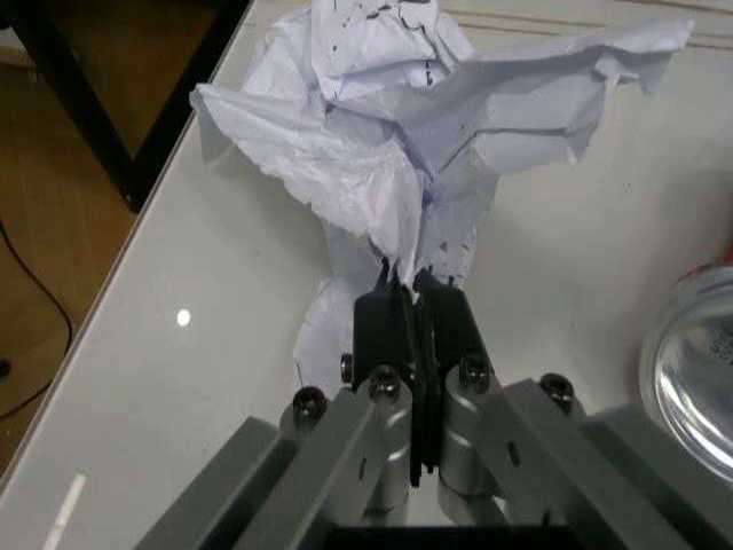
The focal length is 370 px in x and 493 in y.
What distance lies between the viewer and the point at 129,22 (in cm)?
142.5

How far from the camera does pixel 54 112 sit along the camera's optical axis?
1238 mm

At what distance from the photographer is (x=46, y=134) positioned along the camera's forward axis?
1.201 meters

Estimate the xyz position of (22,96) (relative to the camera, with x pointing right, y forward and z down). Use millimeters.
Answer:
(-1172, 1258, -467)

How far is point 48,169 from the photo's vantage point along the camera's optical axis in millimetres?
1149

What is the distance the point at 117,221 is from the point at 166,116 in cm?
28.4

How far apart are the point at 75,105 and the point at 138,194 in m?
0.244

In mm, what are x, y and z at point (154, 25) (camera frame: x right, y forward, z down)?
(-813, 1422, -735)

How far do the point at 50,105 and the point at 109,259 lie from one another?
57.4 cm

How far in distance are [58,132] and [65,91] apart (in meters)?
0.541

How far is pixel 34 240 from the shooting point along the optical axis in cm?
105.2

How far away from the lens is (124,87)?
1291 mm

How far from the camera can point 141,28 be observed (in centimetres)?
141.2

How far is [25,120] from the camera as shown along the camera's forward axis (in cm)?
121.8

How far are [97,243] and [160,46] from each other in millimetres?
664

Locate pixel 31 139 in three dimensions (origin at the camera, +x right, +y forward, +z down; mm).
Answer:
(-1081, 1191, -339)

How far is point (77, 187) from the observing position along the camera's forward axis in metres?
1.125

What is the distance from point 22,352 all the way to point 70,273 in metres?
0.183
